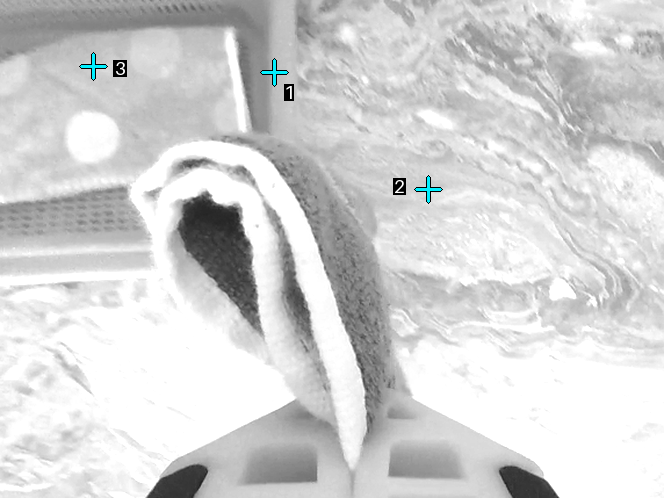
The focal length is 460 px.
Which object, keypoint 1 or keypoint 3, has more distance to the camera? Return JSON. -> {"answer": "keypoint 3"}
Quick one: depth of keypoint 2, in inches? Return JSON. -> {"answer_in": 15.2}
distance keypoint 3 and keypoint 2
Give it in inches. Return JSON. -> {"answer_in": 11.7}
